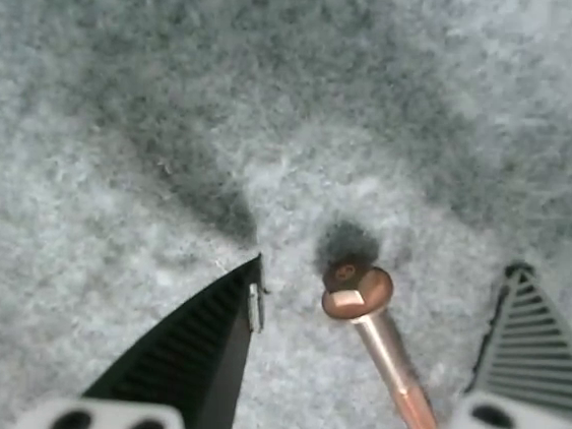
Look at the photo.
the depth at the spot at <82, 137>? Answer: 4.8 inches
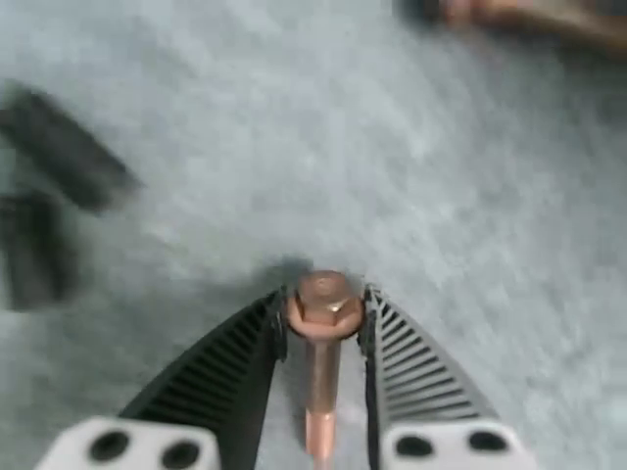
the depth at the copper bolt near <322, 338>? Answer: 4.6 inches
